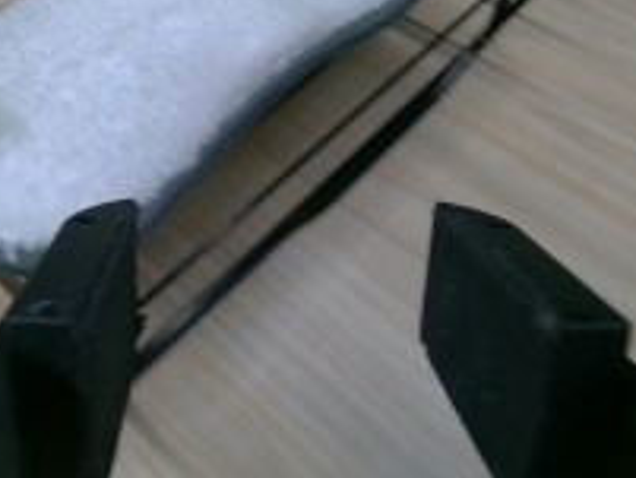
Operator: Camera-to-point x=200, y=308 range (inches)? Just the number.
Robot: 7.6
Operator: If I drew a straight line from point x=273, y=150 to point x=599, y=435, how long would it be (inches)? Just the number.
Robot: 6.2
Operator: Tell me the distance from the viewpoint to point x=273, y=150. In inches, please. Just the number.
Robot: 8.7
Operator: Which is the closer of the two, point x=33, y=39 or point x=412, y=248?
Robot: point x=33, y=39
Operator: What's the distance from my viewpoint to point x=599, y=435 (inches)? Just the number.
Robot: 3.1
Operator: I'd like the distance from the camera to point x=488, y=362. In inches, please. Just the number.
Robot: 3.5
Operator: How far into the scene is point x=191, y=220, counting from the camera (inches)? Just the number.
Robot: 8.2
